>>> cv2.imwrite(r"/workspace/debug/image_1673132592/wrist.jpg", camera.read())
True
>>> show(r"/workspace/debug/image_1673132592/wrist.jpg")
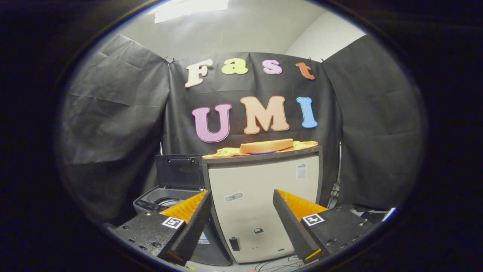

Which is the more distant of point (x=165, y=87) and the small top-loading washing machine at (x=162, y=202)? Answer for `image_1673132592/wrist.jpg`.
Point (x=165, y=87).
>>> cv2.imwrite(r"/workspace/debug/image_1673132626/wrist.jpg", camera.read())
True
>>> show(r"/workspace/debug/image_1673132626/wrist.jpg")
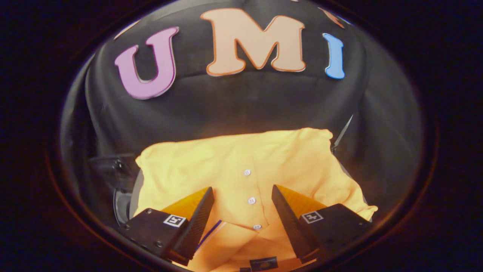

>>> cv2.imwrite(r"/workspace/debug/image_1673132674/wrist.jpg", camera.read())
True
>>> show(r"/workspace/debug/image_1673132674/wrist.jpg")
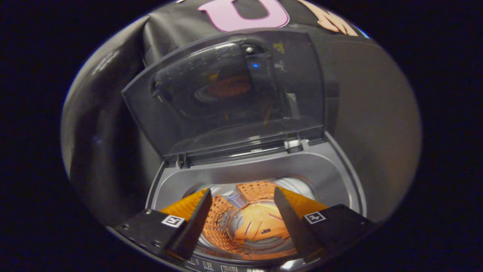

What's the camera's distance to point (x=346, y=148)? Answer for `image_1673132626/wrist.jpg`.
~71.4 cm.
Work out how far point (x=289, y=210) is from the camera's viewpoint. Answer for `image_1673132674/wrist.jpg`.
~9.0 cm.
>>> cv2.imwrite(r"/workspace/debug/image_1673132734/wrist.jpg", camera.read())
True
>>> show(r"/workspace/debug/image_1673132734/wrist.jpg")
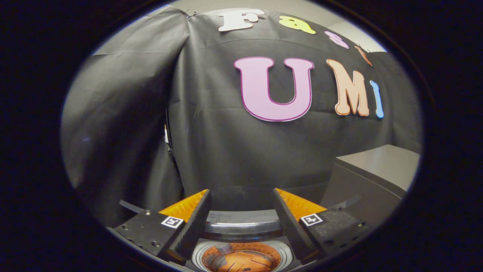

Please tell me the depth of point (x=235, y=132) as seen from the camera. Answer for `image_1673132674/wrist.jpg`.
~19.0 cm.
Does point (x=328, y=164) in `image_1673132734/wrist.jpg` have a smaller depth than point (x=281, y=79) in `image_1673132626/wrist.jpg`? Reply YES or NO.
NO.
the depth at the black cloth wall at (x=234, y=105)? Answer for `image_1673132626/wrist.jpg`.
~41.0 cm.
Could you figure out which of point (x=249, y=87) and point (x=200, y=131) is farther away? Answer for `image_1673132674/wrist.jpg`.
Point (x=200, y=131).
